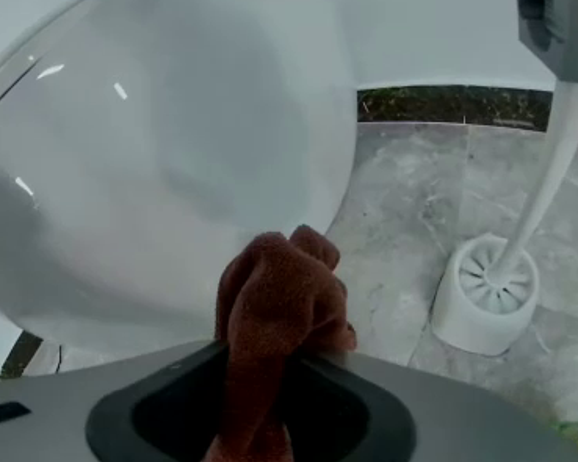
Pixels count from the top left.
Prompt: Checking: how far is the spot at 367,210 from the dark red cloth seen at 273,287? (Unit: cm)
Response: about 37.6 centimeters

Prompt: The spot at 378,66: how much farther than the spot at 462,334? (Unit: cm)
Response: about 24.9 centimeters

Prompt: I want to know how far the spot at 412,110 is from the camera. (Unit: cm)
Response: about 51.4 centimeters

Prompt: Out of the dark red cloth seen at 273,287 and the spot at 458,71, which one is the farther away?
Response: the spot at 458,71

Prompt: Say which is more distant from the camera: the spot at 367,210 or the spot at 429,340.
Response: the spot at 367,210

